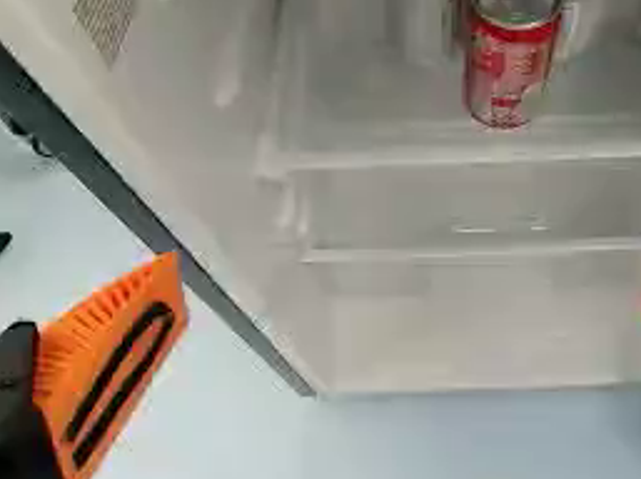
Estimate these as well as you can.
Is a short red can in the frame? True or false?
Answer:
True
Looking at this photo, what's the depth of pixel (445,56), in mm? Leave out the unit.
Answer:
405
